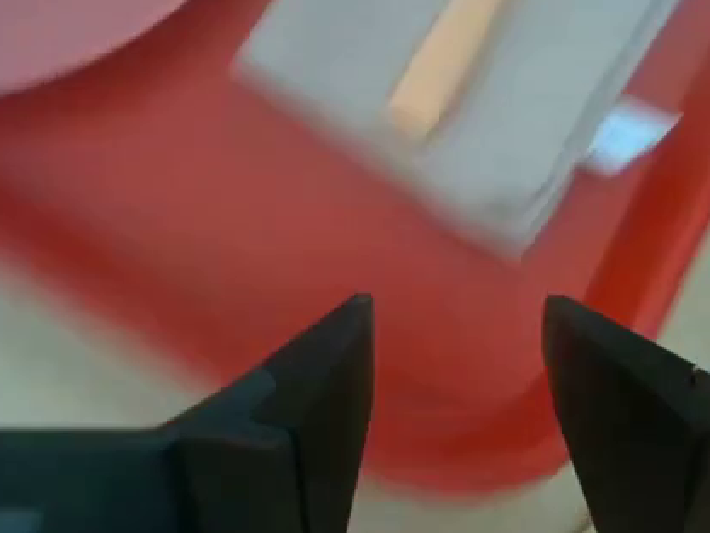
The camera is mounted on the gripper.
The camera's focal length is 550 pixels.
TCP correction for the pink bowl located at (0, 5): 0.151 m to the left, then 0.064 m up
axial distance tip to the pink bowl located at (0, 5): 0.104 m
